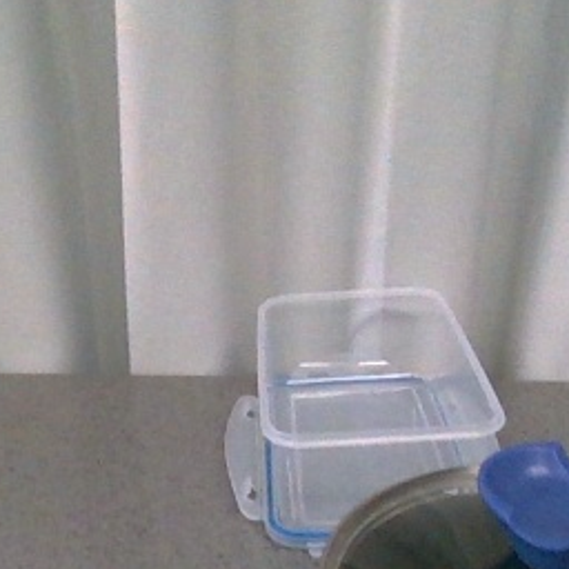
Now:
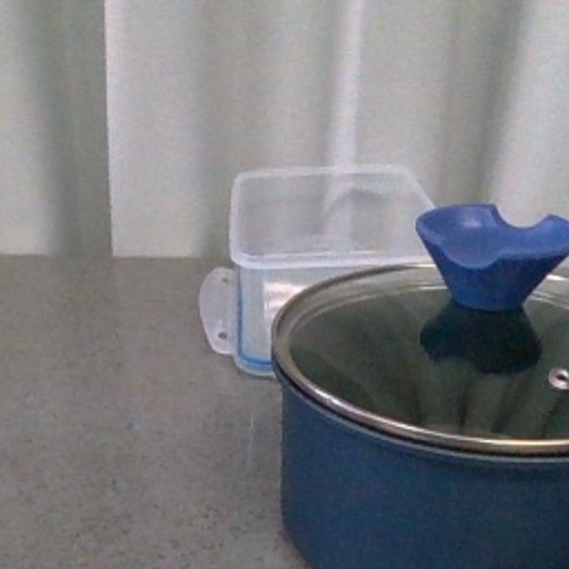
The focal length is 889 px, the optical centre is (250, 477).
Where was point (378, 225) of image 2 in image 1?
[408, 341]
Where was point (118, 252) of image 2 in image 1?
[137, 369]
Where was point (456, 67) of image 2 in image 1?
[491, 184]
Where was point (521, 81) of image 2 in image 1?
[559, 198]
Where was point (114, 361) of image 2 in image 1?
[138, 523]
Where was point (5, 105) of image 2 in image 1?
[17, 228]
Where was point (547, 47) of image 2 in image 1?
out of view
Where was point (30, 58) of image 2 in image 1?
[42, 181]
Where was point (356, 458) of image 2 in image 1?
out of view
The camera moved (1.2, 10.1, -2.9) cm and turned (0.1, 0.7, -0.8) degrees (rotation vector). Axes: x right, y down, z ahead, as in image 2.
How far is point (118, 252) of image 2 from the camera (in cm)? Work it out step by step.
Match in image 1: (137, 369)
Lens distortion: small
Corrected for the turn = (137, 369) rotated by (-0.1, -0.7, 0.8) degrees = (127, 369)
Shift in y = 369 - 252 = 117 px
Pixels from centre = 369 - 477 = -108 px
Depth = (focal length * move down - pixels from centre * move ahead) / shift = (889 * 10.1 - (-108) * (-2.9)) / 117 = (8978.9 - 313.2) / 117 = 8665.7 / 117 = 74.1 cm
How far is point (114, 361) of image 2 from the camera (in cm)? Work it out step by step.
Match in image 1: (138, 523)
Lens distortion: small
Corrected for the turn = (138, 523) rotated by (-0.1, -0.7, 0.8) degrees = (126, 523)
Shift in y = 523 - 361 = 162 px
Pixels from centre = 523 - 477 = 46 px
Depth = (focal length * move down - pixels from centre * move ahead) / shift = (889 * 10.1 - 46 * (-2.9)) / 162 = (8978.9 - (-133.4)) / 162 = 9112.3 / 162 = 56.2 cm
